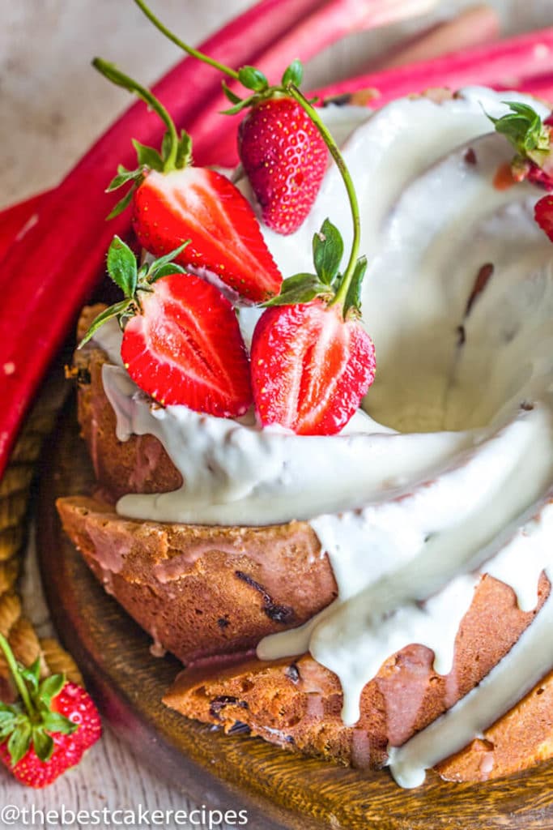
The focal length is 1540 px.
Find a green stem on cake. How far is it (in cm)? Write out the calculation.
Location: (347, 183)
Edge pixels: (292, 83), (344, 303)
Size in the image = √((344 - 292)² + (303 - 83)²) = 226 px
Actual size ≈ 4.4 cm
Depth = focal length · actual size / size in the image = 1540 · 4.4 / 226 = 30.0 cm
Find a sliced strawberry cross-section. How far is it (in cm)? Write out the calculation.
Location: (177, 335)
Edge pixels: (109, 246), (239, 414)
Size in the image = √((239 - 109)² + (414 - 246)²) = 212 px
Actual size ≈ 4.4 cm
Depth = focal length · actual size / size in the image = 1540 · 4.4 / 212 = 32.0 cm
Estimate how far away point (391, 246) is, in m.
0.362
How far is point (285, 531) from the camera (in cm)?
31.1
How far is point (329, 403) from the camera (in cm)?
31.0
